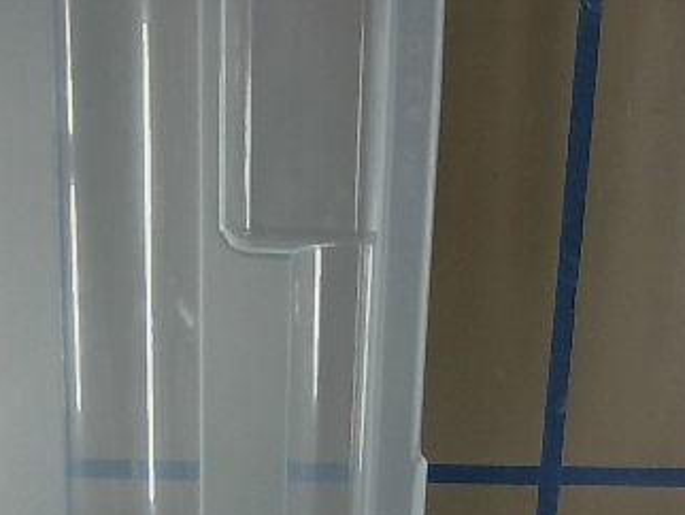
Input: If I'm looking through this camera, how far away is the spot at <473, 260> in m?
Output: 0.457 m
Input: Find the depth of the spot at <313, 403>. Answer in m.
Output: 0.477 m
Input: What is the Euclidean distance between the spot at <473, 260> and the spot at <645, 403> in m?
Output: 0.111 m
